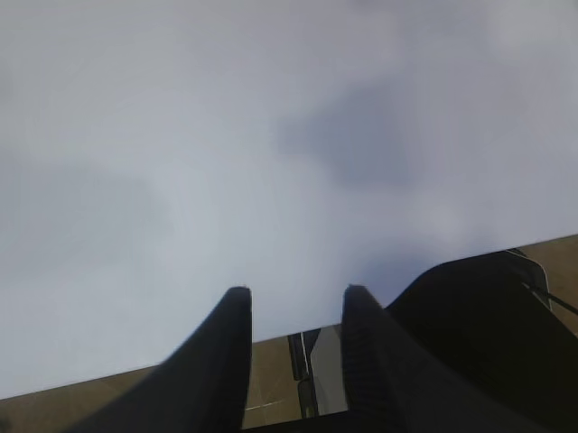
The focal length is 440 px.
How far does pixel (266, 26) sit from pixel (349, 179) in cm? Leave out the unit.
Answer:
11.3
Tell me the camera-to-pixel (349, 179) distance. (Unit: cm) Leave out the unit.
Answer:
29.5
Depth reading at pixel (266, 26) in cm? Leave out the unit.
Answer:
28.9
